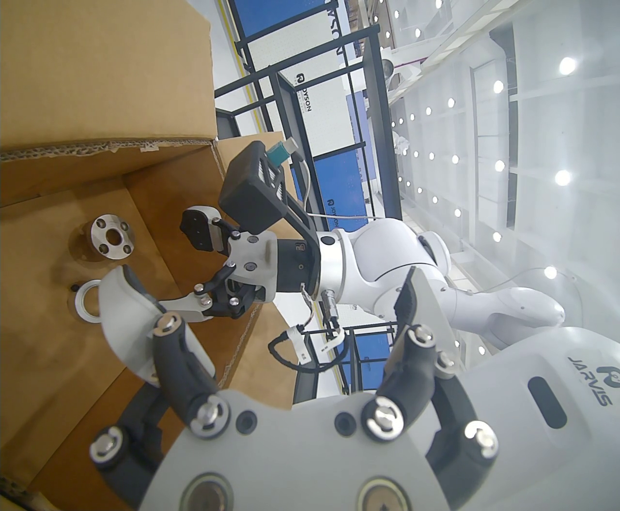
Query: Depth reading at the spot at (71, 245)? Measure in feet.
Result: approx. 0.8 ft
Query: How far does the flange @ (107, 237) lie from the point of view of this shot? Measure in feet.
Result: approx. 0.9 ft
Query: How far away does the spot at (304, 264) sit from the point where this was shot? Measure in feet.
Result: approx. 0.7 ft
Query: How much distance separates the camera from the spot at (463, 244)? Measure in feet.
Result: approx. 17.4 ft
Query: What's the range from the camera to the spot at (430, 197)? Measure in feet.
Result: approx. 18.8 ft
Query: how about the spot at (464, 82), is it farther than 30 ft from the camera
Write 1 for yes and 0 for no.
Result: 0
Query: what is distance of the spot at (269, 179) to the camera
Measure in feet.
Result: approx. 0.5 ft
